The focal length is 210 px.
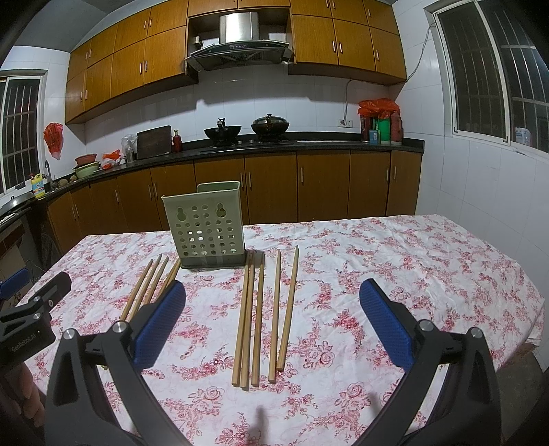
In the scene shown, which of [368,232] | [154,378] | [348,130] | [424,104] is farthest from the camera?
[348,130]

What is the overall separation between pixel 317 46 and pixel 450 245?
179.8 centimetres

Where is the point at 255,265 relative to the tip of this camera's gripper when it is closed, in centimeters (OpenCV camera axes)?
(-3.4, 4.1, 25.7)

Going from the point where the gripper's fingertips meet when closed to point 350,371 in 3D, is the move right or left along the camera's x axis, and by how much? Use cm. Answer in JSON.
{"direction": "right", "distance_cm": 8.4}

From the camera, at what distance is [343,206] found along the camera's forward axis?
1661 mm

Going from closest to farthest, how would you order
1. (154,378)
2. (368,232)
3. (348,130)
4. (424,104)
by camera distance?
(154,378), (368,232), (424,104), (348,130)

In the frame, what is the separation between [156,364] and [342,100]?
2.335 metres

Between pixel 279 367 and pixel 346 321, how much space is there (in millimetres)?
108

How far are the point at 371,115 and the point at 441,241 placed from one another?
179.5 cm

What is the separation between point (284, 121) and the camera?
1.593m

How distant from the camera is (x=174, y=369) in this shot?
0.183 m

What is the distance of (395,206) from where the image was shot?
1.679 m

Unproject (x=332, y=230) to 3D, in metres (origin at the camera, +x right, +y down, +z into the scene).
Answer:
(0.145, 0.016, 0.507)

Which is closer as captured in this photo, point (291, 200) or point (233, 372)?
point (233, 372)

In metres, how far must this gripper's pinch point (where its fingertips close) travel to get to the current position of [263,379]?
0.140

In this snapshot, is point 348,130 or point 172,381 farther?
point 348,130

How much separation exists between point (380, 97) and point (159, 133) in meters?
2.376

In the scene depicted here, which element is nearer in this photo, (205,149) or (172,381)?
(172,381)

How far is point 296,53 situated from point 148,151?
1.706 meters

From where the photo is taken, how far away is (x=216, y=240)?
0.362 m

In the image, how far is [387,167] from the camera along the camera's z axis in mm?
1536

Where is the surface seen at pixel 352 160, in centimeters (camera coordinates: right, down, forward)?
(61.3, -49.3, 151.0)

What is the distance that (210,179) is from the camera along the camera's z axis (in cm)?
150.7

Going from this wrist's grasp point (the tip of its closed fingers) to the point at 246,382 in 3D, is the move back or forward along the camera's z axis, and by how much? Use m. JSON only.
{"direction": "forward", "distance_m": 0.047}

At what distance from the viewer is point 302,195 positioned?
1.602 meters

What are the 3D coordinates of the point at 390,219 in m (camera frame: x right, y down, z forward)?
(0.345, -0.014, 0.552)

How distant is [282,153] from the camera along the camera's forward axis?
57.79 inches
